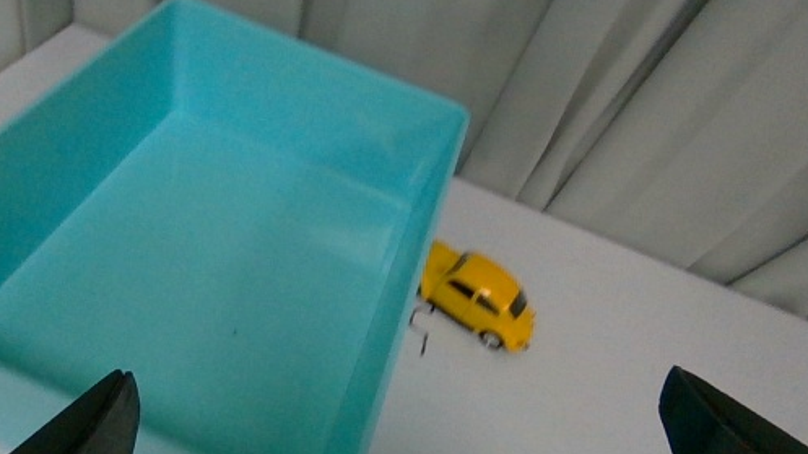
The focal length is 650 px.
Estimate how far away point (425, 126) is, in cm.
48.8
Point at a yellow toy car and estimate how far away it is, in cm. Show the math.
Location: (467, 285)
Endpoints: (459, 321), (499, 268)
Apparent size = √((499 - 459)² + (321 - 268)²) = 66 px
Real size ≈ 4.7 cm
Distance = focal length × real size / apparent size = 650 × 4.7 / 66 = 46.3 cm
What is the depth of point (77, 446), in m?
0.079
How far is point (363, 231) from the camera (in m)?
0.508
